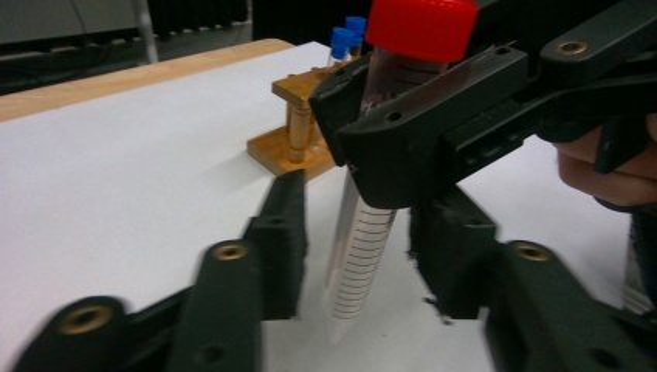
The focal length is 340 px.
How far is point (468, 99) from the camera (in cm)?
5.7
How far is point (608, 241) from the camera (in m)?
0.303
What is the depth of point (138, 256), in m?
0.223
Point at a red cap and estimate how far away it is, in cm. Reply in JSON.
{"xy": [420, 28], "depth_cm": 5.9}
